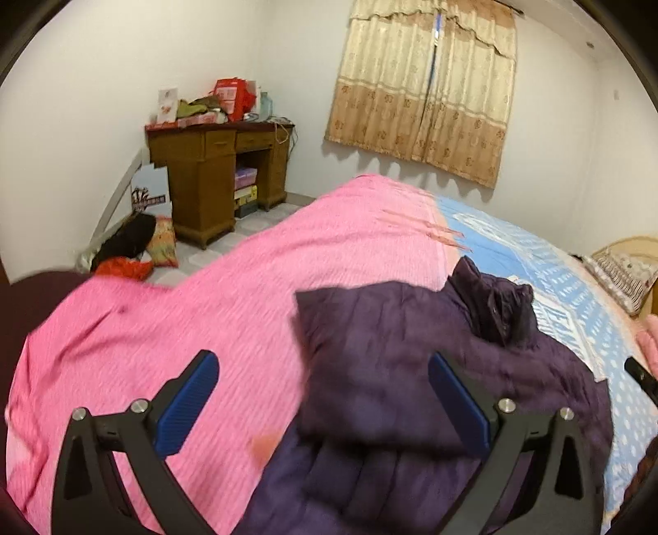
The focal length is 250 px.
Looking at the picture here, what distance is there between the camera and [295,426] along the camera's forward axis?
0.17m

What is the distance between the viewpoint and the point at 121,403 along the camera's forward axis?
14.8 centimetres

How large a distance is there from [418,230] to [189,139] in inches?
51.37

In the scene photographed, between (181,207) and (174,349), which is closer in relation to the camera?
(174,349)

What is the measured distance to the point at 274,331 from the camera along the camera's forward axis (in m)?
0.27

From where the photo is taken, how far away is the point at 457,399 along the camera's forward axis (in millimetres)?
78

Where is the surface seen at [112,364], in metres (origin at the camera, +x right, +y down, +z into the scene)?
(-0.209, 0.085, 0.176)

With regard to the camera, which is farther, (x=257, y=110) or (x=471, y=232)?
(x=257, y=110)

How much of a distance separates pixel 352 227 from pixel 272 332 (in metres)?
0.36

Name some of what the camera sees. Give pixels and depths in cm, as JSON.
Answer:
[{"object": "dark purple padded jacket", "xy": [395, 371], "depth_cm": 18.7}, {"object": "floor", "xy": [195, 258], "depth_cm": 137.5}, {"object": "wooden desk", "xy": [214, 172], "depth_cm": 131.4}, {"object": "pink cover", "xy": [206, 329], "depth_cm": 24.8}]

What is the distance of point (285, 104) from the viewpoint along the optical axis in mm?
1881

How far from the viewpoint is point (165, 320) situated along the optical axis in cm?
24.2

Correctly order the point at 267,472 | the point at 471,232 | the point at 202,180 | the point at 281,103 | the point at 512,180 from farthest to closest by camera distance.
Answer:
1. the point at 281,103
2. the point at 512,180
3. the point at 202,180
4. the point at 471,232
5. the point at 267,472

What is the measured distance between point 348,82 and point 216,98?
105.5 centimetres

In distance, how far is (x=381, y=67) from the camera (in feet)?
4.70

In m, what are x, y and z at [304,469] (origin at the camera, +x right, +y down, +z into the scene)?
(-0.012, 0.140, 0.146)

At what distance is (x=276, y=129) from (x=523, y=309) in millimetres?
2011

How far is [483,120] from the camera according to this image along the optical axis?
53.68 inches
